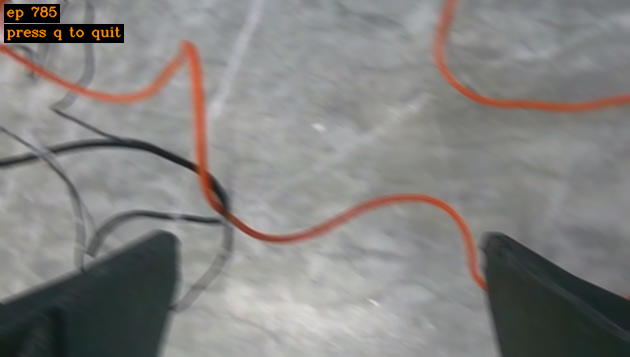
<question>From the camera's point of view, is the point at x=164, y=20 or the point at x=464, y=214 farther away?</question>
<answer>point at x=164, y=20</answer>
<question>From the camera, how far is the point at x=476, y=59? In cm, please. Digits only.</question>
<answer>19.4</answer>
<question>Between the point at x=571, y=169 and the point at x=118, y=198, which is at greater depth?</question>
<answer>point at x=118, y=198</answer>
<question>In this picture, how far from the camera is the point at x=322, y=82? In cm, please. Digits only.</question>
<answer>22.0</answer>
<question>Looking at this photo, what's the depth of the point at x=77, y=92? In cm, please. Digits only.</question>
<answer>27.8</answer>
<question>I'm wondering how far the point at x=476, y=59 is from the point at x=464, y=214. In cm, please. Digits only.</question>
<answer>5.7</answer>
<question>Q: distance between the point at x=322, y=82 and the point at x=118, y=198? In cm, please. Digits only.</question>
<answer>12.1</answer>
